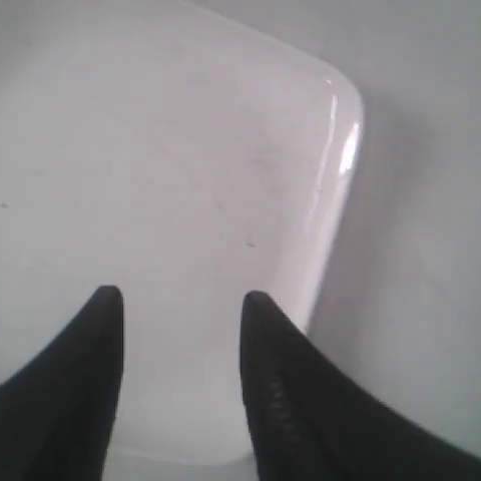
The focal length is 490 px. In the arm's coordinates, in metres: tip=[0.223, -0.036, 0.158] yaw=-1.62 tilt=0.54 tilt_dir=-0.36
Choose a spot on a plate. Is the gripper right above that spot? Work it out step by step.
Plate: at (124, 151)
Where the gripper would land: (135, 319)
Error right in the image ≈ -0.009 m
Error up in the image ≈ 0.096 m
Image right, in the arm's axes = (cos(yaw), sin(yaw)) = (cos(-1.62), sin(-1.62)) = (-0.049, -0.999)
Image up, in the arm's axes = (-sin(yaw), cos(yaw)) = (0.999, -0.049)
Move = error right × image right + error up × image up = -0.009 × (-0.049, -0.999) + 0.096 × (0.999, -0.049) = (0.096, 0.004) m
New position = tip + move = (0.223, -0.036) + (0.096, 0.004) = (0.319, -0.032) m
Length of the move = √(0.096² + 0.004²) = 0.096 m
Lined up (within 0.02 m)? 0.096 ≥ 0.02, so no
